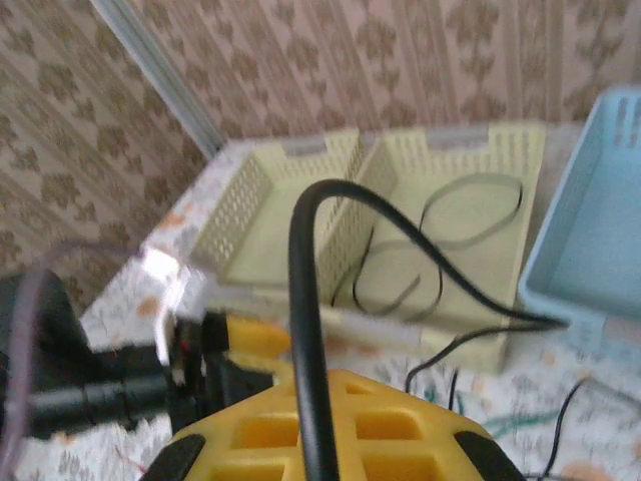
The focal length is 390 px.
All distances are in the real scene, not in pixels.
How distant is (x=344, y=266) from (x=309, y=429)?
431 millimetres

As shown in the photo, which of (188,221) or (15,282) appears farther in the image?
(188,221)

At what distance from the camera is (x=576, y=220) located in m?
0.434

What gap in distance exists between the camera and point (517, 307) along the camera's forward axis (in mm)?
375

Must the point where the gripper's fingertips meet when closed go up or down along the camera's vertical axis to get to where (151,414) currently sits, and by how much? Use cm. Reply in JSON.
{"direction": "down", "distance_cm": 8.8}

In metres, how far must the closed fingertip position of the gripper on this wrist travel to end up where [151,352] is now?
0.233

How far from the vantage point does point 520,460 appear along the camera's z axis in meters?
0.318

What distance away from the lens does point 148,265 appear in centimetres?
28.9

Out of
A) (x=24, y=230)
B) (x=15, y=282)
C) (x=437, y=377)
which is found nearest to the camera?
(x=15, y=282)

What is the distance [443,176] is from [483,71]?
0.164m

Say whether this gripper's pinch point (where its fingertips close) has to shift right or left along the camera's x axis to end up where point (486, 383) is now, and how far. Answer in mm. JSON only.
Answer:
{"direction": "right", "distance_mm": 152}

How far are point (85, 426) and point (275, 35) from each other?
62.4 cm

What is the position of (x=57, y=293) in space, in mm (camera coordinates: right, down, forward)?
(-162, 32, 235)

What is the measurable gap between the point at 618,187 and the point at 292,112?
563 mm

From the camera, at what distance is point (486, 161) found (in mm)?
490

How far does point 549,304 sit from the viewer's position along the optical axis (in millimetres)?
306

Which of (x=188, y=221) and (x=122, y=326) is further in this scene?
(x=188, y=221)

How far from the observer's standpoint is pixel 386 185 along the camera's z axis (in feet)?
1.841

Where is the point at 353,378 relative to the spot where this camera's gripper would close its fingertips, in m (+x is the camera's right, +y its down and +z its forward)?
(0.005, -0.006, -0.009)

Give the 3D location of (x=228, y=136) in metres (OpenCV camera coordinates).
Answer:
(-0.230, -0.251, 0.948)

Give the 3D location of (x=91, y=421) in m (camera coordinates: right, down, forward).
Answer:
(-0.157, 0.123, 0.262)

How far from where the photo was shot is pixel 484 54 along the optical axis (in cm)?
53.3

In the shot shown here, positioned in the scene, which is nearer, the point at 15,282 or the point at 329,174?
the point at 15,282

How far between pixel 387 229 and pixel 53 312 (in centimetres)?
39.9

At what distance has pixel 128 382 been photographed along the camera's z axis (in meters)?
0.267

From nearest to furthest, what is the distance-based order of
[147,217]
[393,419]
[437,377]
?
[393,419] < [437,377] < [147,217]

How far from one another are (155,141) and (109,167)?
0.397ft
